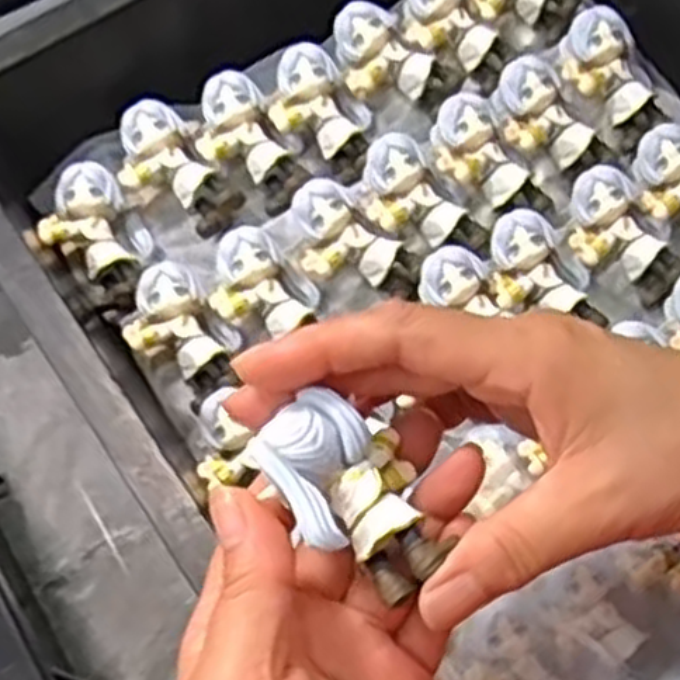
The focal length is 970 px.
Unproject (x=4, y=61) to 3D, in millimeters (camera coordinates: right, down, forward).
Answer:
(-127, -105, 442)

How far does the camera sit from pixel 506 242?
0.41 m

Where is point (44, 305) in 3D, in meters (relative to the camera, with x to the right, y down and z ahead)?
(-0.102, -0.009, 0.380)

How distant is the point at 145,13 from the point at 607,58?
0.658 feet

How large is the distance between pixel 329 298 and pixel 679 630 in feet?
0.68

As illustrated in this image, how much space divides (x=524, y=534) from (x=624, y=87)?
0.860ft

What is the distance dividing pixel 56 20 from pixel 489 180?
0.18m

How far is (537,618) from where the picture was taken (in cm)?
35.8

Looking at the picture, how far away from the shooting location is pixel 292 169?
18.14 inches

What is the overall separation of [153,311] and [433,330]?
0.19 m

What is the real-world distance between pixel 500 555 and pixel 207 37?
1.058 feet

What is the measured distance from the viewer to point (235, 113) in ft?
1.52

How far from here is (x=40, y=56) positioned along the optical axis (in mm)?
451

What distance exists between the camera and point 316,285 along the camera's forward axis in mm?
444

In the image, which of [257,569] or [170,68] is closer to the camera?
[257,569]

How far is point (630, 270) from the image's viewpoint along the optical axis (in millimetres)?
415

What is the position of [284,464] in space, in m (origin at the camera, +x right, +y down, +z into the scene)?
(-0.013, 0.033, 0.256)

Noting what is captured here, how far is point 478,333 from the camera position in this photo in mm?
255

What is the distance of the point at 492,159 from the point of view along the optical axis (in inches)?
17.11
